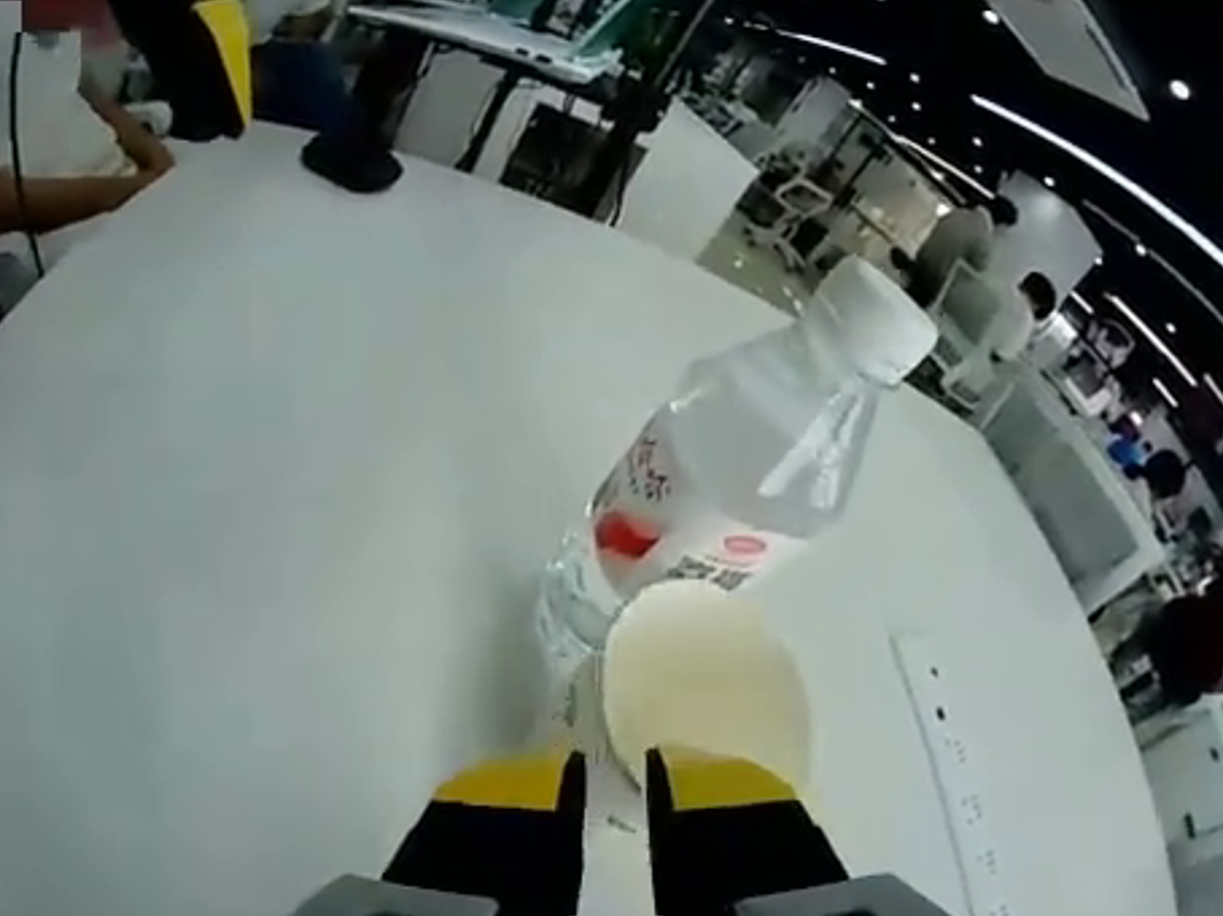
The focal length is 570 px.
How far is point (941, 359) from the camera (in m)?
2.358
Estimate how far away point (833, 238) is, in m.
3.802
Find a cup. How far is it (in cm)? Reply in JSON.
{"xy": [704, 669], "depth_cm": 16.0}
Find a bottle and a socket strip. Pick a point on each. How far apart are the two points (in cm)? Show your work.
Bottle: at (731, 486), depth ≈ 16.7 cm
Socket strip: at (938, 742), depth ≈ 32.6 cm
Gap in the image plane ≈ 26.5 cm
Depth gap = 32.6 − 16.7 = 15.9 cm
Straight-line distance = √(gap in the image plane² + depth gap²) = √(26.5² + 15.9²) = 30.9 cm
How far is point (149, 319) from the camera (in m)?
0.238
